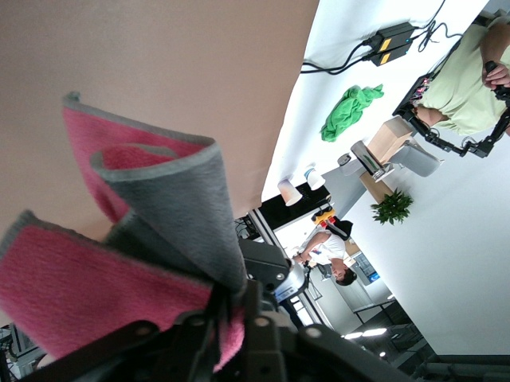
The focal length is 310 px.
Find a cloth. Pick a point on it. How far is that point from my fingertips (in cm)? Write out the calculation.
Where the fingertips would meet: pixel (238, 311), depth: about 16.4 cm
Cloth: pixel (347, 111), depth: about 93.3 cm
Forward = object depth - fingertip depth = 93.3 - 16.4 = 76.9 cm
Right of the fingertips: about 28.4 cm
Down from the fingertips: about -31.3 cm
Straight-line distance = sqrt(forward^2 + right^2 + down^2) = sqrt(76.9^2 + 28.4^2 + (-31.3)^2) = 87.7 cm
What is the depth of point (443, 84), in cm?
132.3
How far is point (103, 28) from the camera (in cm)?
39.6
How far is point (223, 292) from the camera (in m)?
0.15
